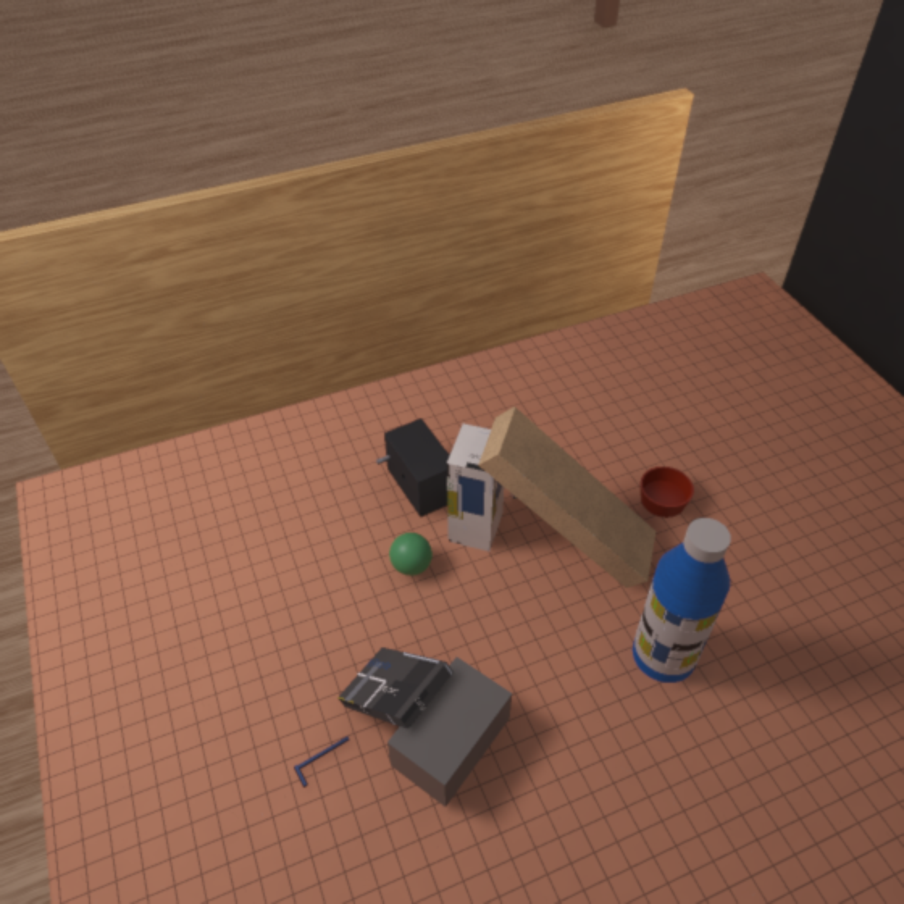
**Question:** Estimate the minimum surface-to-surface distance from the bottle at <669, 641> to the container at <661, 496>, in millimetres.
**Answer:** About 118 mm

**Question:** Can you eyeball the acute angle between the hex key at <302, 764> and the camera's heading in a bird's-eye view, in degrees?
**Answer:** About 58 degrees

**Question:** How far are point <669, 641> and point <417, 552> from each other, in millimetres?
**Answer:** About 230 mm

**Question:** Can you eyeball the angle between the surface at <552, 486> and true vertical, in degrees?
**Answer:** About 49 degrees

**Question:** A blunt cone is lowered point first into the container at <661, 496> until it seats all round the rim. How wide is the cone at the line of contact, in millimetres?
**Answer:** About 48 mm

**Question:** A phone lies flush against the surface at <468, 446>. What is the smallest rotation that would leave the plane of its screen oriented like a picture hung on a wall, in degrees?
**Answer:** About 90 degrees

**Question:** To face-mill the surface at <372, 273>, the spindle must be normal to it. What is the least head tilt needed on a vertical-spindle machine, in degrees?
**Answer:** About 90 degrees

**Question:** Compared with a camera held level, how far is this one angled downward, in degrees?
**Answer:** About 48 degrees

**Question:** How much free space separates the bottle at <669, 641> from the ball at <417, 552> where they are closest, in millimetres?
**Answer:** About 192 mm

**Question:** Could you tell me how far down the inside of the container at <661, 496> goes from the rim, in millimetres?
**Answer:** About 17 mm

